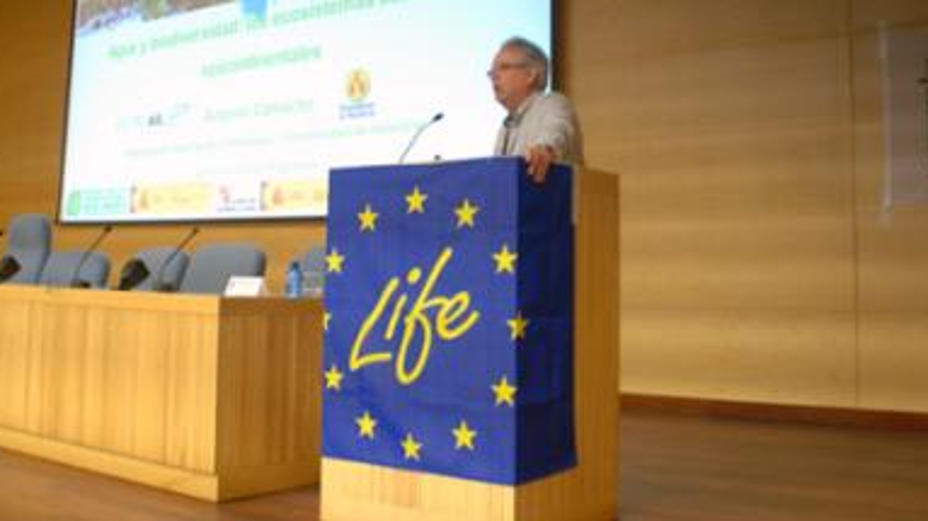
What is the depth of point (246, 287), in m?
2.924
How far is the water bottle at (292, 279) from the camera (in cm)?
314.6
